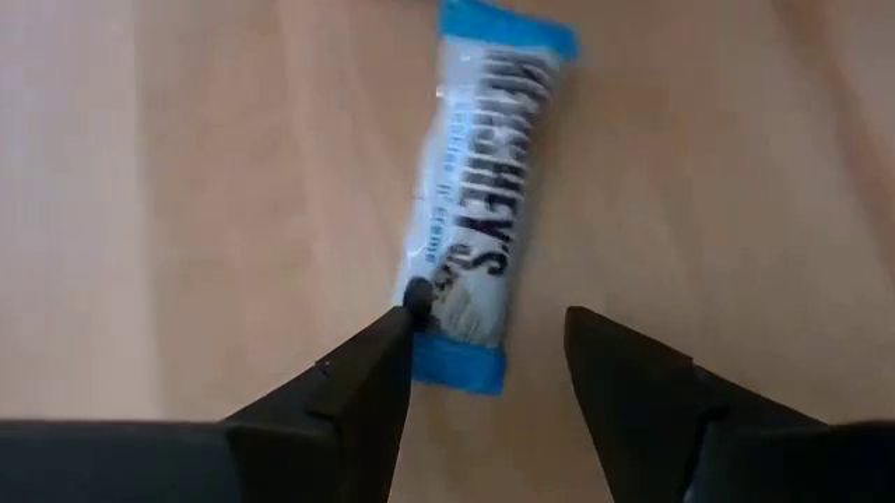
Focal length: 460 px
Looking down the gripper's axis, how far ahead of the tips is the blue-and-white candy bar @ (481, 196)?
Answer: 7 mm
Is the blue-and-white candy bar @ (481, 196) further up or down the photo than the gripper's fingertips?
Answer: Up
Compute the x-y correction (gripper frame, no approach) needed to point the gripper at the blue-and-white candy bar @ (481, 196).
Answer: Left by 3 mm, up by 32 mm
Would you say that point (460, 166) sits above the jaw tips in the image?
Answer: Yes
